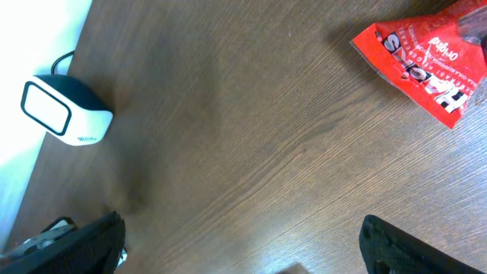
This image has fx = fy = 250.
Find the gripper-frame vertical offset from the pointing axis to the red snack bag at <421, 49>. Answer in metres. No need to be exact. 0.05 m up
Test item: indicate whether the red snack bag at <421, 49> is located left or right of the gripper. right
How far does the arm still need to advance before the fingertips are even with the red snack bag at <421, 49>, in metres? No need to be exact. 0.15 m
